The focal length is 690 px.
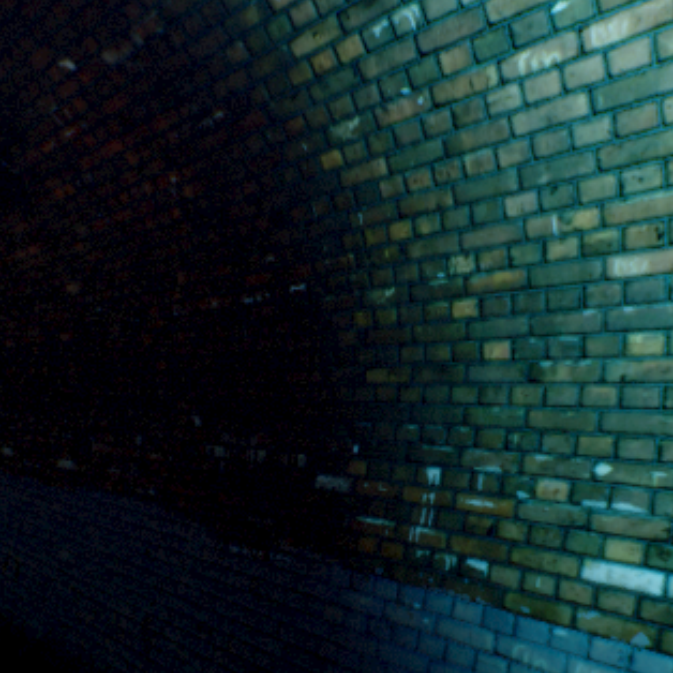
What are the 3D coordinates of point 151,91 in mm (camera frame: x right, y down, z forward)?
(-973, -1235, 3989)

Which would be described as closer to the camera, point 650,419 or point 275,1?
point 650,419

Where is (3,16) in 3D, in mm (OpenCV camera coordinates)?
(-1784, -1649, 4155)

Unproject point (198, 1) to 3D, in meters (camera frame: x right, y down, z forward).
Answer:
(-0.60, -1.42, 3.41)

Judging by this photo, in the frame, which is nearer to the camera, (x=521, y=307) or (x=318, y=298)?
(x=521, y=307)

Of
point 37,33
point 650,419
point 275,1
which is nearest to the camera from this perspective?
point 650,419

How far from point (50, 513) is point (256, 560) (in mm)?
3025

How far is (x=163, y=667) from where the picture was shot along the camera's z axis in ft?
13.5

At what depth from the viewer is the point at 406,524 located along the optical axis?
308cm

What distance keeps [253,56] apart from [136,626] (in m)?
3.55

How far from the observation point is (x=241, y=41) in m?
3.41

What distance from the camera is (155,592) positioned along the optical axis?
174 inches

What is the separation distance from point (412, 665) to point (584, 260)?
183 centimetres

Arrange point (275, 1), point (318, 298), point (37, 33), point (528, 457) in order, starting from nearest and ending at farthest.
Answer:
point (528, 457), point (275, 1), point (318, 298), point (37, 33)

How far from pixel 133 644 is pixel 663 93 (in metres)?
4.31

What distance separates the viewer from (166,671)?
13.4ft

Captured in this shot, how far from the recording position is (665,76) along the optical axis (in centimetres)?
233

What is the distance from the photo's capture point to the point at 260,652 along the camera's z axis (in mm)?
3533

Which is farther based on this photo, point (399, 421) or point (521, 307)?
point (399, 421)

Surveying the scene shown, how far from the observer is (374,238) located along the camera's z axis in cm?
337

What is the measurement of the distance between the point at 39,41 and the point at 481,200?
9.02 ft

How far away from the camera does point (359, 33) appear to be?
3012 mm

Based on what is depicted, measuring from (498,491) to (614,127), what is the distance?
139 cm
